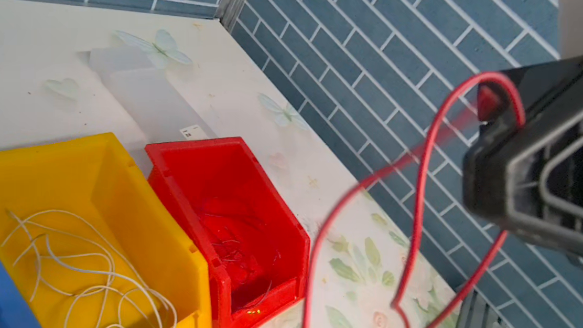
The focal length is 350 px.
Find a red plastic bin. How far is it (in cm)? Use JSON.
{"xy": [209, 181], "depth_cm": 40.9}
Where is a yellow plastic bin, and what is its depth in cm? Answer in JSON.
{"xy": [83, 177], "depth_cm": 30.3}
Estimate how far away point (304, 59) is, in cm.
70.6
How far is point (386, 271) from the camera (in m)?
0.539
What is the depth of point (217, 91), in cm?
57.0
